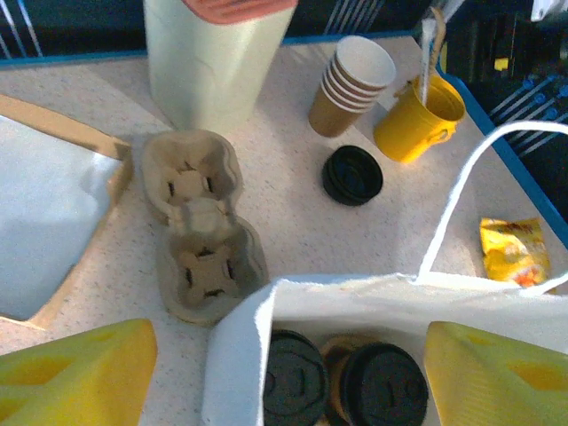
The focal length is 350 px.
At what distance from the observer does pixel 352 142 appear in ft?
1.919

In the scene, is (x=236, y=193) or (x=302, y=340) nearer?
(x=302, y=340)

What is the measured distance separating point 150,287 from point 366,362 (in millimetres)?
245

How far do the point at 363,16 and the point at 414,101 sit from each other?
0.316m

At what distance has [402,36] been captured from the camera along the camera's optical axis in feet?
2.581

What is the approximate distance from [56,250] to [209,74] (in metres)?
0.252

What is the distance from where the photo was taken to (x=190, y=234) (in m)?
0.354

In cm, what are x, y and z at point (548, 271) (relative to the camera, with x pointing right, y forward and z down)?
(41.5, 53.7, 9.2)

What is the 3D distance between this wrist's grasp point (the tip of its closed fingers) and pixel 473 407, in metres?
0.044

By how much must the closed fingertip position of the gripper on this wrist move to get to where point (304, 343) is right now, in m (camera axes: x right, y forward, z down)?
(0.018, 0.219, 0.084)

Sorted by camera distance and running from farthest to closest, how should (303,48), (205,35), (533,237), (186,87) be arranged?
(303,48) → (533,237) → (186,87) → (205,35)

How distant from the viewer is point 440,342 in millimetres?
84

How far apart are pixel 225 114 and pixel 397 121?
27.3cm

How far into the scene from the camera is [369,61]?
0.465 m

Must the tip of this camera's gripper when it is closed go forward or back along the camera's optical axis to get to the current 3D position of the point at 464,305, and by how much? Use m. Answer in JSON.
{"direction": "forward", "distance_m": 0.135}

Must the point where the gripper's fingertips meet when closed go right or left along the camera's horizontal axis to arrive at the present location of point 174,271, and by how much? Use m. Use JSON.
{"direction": "left", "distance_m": 0.106}

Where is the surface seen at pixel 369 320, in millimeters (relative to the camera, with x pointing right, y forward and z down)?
(77, 309, 97)

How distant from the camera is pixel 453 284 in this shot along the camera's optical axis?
0.617ft

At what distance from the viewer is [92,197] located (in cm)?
40.4

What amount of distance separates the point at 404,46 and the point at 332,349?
2.234 feet

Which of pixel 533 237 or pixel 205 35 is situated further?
pixel 533 237

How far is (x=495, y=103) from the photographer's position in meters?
0.738

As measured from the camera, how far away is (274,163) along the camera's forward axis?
516mm

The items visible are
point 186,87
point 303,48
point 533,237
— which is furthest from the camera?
point 303,48

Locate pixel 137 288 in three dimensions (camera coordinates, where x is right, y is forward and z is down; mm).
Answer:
(-165, 385, 86)

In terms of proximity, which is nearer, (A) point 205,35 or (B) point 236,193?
(A) point 205,35

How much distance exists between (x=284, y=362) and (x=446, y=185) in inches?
18.25
